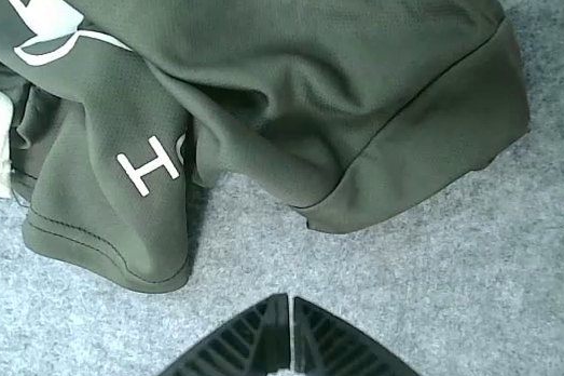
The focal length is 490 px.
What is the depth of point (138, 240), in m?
0.204
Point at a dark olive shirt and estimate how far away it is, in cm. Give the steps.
Position in the image: (298, 84)
Endpoints: (12, 128), (526, 128)
Size in pixels = 526 − 12 = 514 px
Real size ≈ 21.2 cm
Depth = focal length × real size ÷ size in pixels = 490 × 21.2 ÷ 514 = 20.2 cm
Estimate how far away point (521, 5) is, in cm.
20.2
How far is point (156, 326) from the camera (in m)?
0.258
